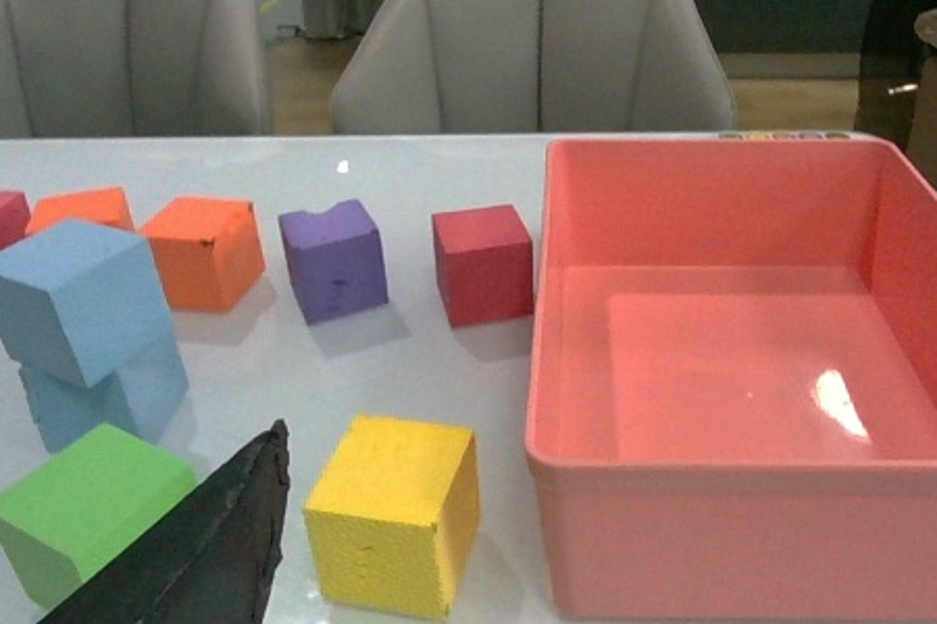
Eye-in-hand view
Compared with the jaws, the yellow cube is off to the left.
The sideways and vertical offset from the gripper's axis to the pink tub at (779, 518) is 0.091 meters to the right and 0.186 meters down.
In the gripper's forward direction, the gap from the tips to the yellow cube measures 0.169 meters.
In the wrist camera image, the vertical offset of the yellow cube from the gripper's pointing line is 0.198 meters down.
The approach-axis offset between the TCP and the pink tub is 0.157 meters.
